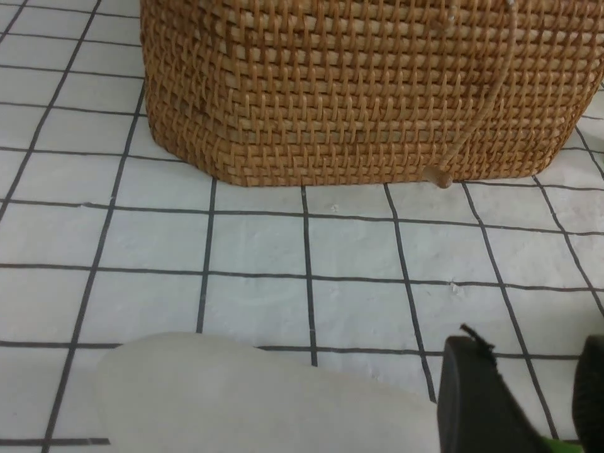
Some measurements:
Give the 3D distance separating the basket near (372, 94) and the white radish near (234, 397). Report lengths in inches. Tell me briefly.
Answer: From the basket near (372, 94) to the white radish near (234, 397) it is 5.9 inches.
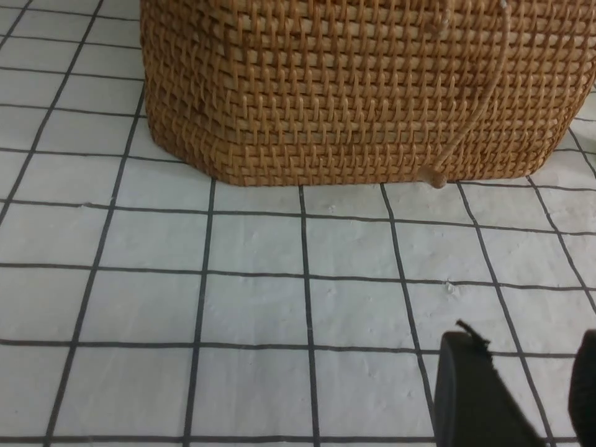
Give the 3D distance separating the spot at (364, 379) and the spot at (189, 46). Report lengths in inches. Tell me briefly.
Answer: From the spot at (364, 379) to the spot at (189, 46) it is 6.5 inches.
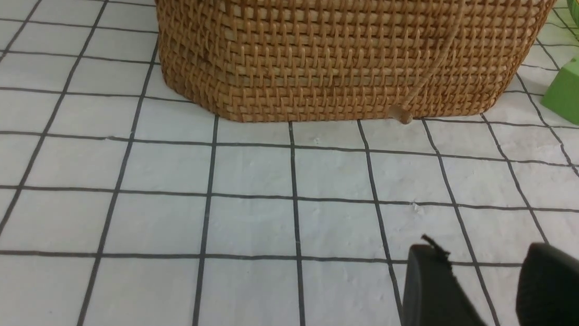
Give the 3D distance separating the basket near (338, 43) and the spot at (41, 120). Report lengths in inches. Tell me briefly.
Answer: From the basket near (338, 43) to the spot at (41, 120) it is 7.1 inches.
